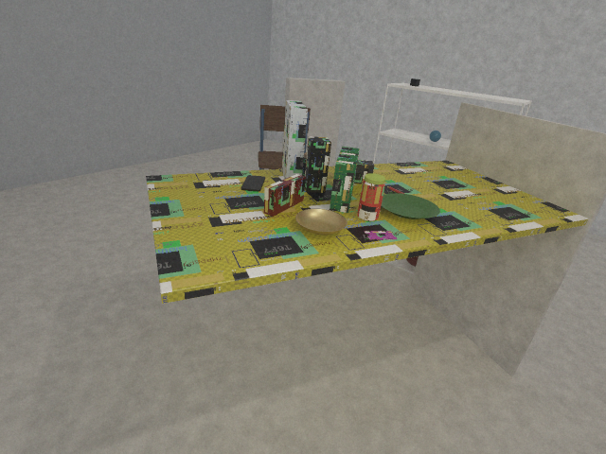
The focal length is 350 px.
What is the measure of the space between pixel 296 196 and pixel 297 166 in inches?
7.55

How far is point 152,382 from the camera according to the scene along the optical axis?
4.880ft

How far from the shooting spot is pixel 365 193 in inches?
42.76

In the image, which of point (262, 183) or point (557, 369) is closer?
point (262, 183)

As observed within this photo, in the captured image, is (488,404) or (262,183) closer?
(262,183)

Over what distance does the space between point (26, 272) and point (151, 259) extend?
67.4 centimetres

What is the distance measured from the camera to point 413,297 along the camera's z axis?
216.8 cm

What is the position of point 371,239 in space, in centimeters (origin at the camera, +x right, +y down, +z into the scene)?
(19.7, 3.7, 101.3)

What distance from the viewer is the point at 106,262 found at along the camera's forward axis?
7.274 ft

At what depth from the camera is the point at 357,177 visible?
1.420 metres

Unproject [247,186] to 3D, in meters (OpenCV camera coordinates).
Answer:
(-0.201, -0.146, 1.276)

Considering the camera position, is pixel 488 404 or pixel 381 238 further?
pixel 488 404

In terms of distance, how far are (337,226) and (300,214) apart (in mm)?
117

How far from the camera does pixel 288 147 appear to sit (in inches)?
50.67

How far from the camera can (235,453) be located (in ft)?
4.138

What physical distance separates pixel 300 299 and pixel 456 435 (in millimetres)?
996

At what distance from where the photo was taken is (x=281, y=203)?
3.646 ft
